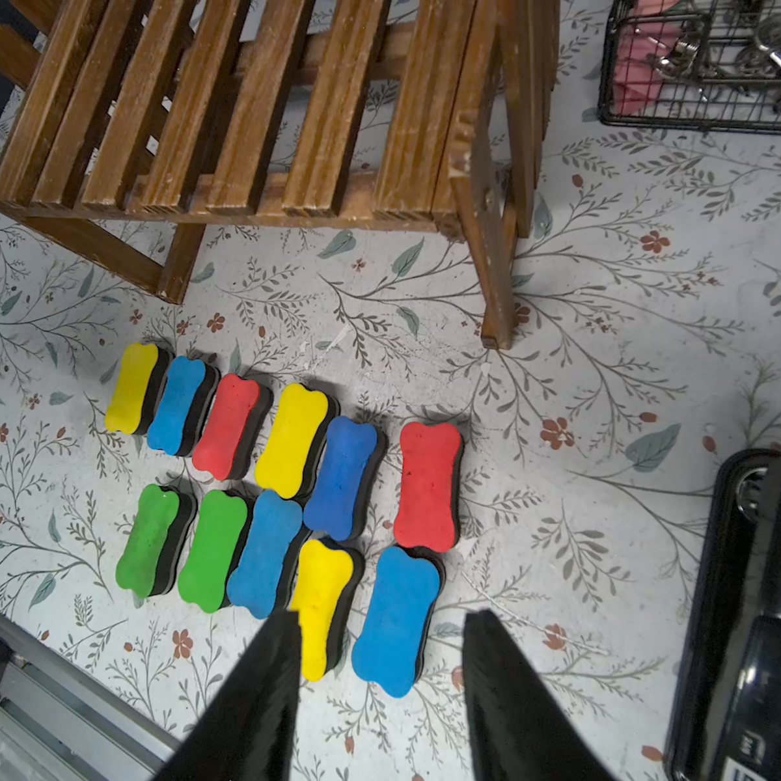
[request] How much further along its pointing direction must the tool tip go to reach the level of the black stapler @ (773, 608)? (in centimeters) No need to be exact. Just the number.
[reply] 6
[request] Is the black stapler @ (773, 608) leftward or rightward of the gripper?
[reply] right
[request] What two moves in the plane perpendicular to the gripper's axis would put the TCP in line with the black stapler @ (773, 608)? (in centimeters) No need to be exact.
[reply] right: 15, down: 6
